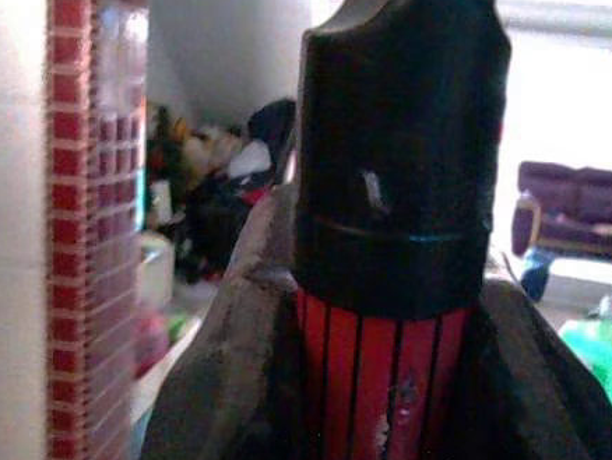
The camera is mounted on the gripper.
camera-to-spot at pixel 471,326 distance (cm) = 7.1
the spot at pixel 424,294 distance from viewpoint (cm) = 6.2
camera-to-spot at pixel 457,230 distance (cm) = 6.1
